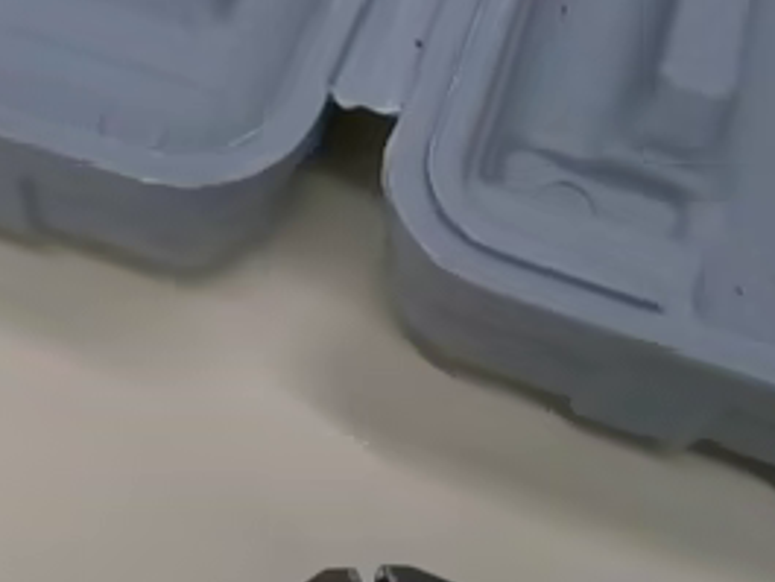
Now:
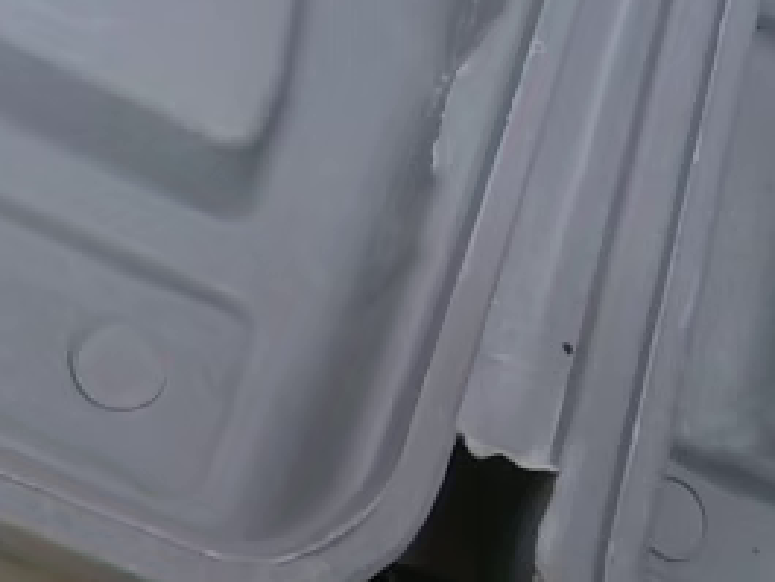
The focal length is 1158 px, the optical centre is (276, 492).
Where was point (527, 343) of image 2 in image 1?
moved
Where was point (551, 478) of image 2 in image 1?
moved
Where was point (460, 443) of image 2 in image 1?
moved
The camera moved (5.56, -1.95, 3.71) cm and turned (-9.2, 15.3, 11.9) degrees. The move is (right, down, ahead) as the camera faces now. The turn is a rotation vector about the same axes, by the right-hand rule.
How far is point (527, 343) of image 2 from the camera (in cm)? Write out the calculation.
Same point in image 1: it moved, so can't triangulate
Depth by eye ~ 8.6 cm
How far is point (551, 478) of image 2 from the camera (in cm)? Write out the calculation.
Same point in image 1: it moved, so can't triangulate
Depth by eye ~ 8.3 cm
